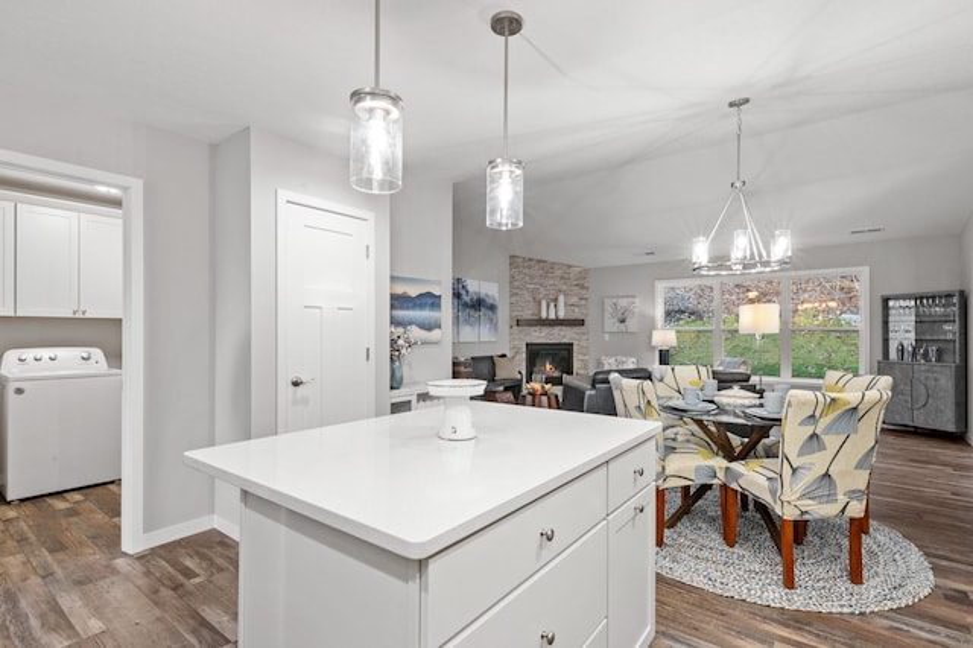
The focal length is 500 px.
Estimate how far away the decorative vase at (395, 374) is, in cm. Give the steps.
Endpoints: (396, 358), (396, 389)
Physical size ≈ 24.2 cm
Size in pixels = 389 − 358 = 31 px
Depth = focal length × physical size / size in pixels = 500 × 24.2 / 31 = 390.3 cm
